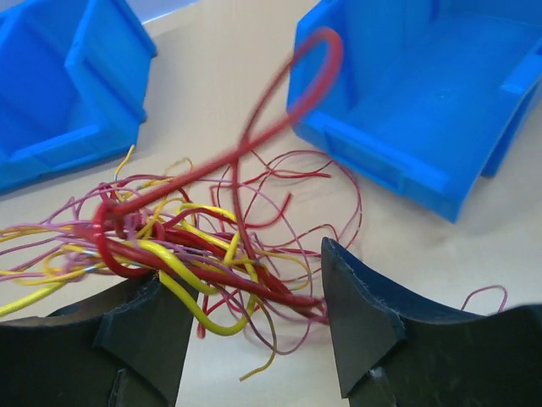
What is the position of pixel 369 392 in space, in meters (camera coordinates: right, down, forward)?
(0.023, 0.044, 0.078)

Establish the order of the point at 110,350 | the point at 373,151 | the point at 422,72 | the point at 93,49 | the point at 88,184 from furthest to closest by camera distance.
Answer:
1. the point at 88,184
2. the point at 93,49
3. the point at 422,72
4. the point at 373,151
5. the point at 110,350

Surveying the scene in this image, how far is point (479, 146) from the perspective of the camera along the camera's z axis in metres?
0.181

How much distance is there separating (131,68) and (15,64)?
14.2 centimetres

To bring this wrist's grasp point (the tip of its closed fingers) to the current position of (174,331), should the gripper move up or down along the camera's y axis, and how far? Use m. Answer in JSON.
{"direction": "down", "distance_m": 0.021}

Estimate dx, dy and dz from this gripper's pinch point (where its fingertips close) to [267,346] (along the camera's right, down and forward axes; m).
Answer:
(0.001, 0.084, 0.097)

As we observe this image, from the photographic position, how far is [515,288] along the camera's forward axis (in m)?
0.216

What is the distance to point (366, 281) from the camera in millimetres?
96

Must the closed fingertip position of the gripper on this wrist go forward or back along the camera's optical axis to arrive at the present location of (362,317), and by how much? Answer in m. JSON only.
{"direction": "back", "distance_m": 0.066}

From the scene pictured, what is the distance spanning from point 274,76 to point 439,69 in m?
0.170

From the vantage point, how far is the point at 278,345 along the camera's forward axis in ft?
0.802

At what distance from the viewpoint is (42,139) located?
42.9 cm

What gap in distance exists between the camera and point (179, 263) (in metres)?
0.109

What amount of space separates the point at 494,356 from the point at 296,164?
0.286 meters

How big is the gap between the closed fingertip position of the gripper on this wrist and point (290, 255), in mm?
130

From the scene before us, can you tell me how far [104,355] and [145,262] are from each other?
0.142ft

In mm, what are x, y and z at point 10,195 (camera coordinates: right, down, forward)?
(-350, -14, 441)

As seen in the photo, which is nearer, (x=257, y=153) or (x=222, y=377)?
(x=222, y=377)

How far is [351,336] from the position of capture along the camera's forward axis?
0.314 ft

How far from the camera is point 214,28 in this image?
0.485 m

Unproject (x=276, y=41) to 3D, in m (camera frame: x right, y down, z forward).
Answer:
(0.005, -0.210, 0.425)

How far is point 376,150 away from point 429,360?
0.199 m

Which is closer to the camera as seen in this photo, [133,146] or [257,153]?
[257,153]

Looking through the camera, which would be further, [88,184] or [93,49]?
[88,184]

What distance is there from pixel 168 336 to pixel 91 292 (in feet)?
0.875

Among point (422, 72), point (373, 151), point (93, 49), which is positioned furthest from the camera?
point (93, 49)

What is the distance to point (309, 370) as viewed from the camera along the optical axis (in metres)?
0.230
